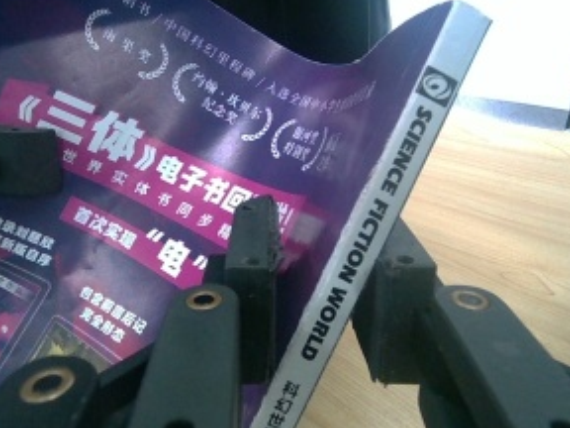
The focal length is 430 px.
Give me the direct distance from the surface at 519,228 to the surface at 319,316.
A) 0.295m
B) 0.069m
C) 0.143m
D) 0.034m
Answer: A
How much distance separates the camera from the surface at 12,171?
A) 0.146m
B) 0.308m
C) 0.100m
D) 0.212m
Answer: A
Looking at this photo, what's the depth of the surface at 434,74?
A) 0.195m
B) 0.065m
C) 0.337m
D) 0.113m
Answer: B
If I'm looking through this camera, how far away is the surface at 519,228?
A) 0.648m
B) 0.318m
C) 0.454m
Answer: B
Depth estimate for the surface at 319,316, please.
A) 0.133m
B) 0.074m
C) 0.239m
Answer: B
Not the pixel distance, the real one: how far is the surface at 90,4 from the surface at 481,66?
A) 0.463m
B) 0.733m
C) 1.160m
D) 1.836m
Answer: D
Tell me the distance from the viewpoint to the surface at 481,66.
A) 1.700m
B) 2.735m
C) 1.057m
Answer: A
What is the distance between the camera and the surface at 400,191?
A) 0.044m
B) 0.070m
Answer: B
